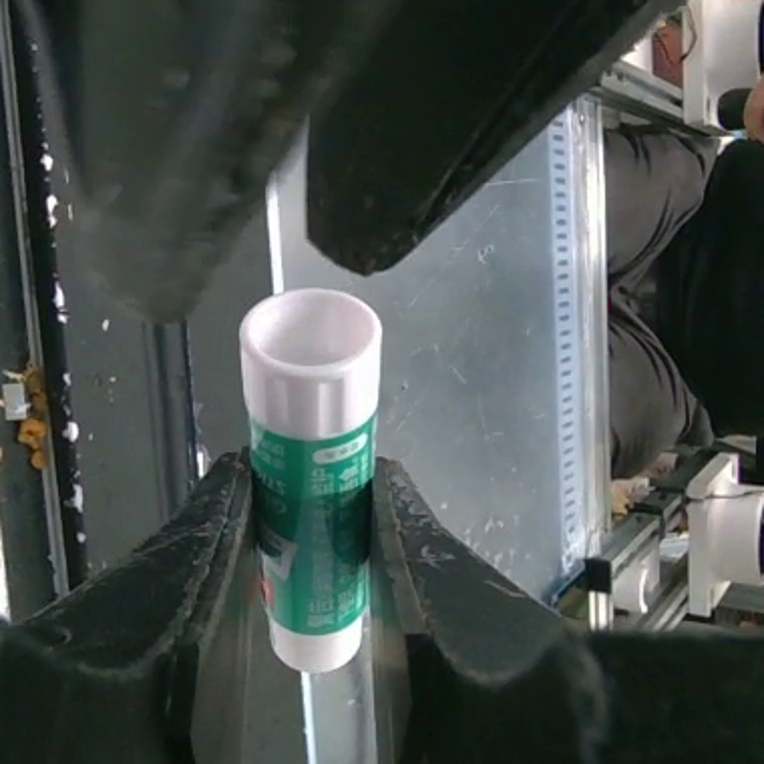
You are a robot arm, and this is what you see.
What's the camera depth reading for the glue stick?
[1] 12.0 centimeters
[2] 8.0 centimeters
1
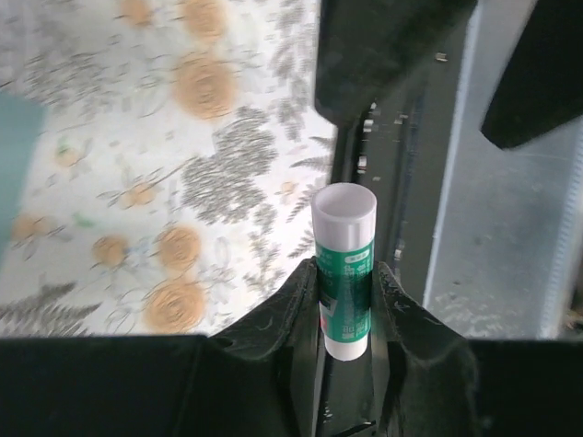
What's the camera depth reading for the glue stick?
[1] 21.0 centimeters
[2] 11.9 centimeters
2
